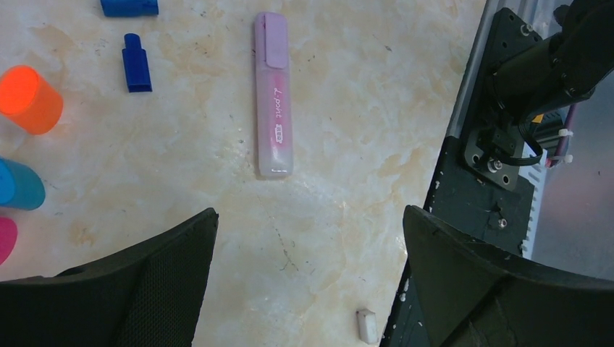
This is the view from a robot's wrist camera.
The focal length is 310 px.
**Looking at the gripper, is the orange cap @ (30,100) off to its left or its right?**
left

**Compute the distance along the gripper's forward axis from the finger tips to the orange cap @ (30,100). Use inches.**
1.5 in

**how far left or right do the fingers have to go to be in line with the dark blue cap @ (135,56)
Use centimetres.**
10.5 cm to the left

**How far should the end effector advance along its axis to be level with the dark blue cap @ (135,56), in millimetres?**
90 mm

